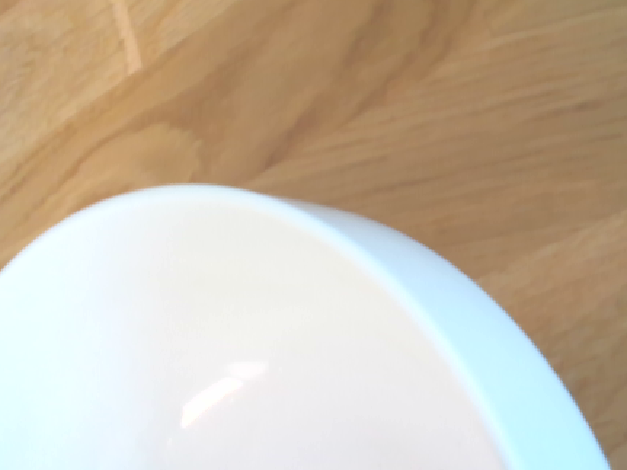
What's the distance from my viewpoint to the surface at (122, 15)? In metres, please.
0.267 metres
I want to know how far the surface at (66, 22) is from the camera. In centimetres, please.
28.0 centimetres
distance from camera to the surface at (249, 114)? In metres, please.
0.236 metres
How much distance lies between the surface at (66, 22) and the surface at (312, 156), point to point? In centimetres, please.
10.7 centimetres
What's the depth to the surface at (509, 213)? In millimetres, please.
193 millimetres
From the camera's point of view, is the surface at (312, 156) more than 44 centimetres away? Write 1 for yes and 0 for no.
0
